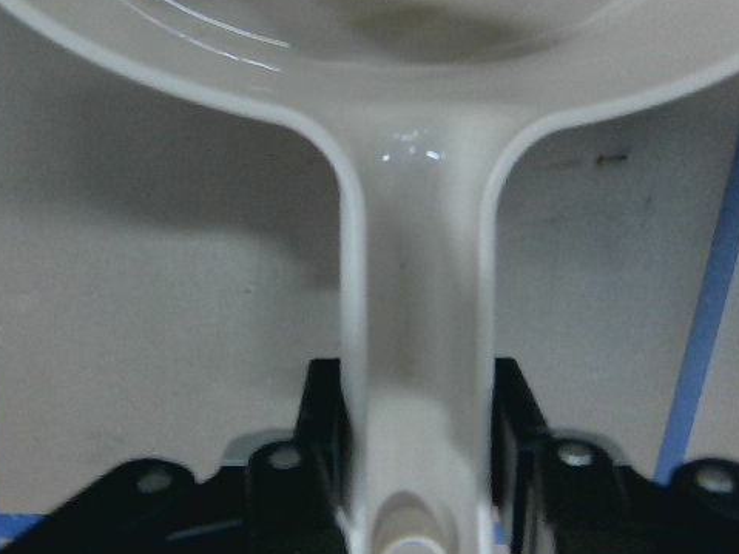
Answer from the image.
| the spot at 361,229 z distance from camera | 14.1 cm |
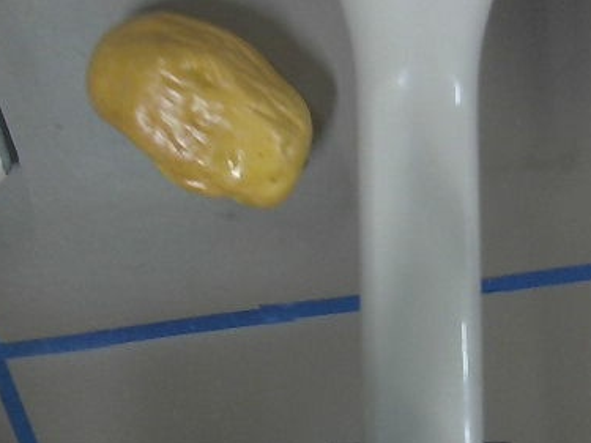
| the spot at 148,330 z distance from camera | 37.5 cm |
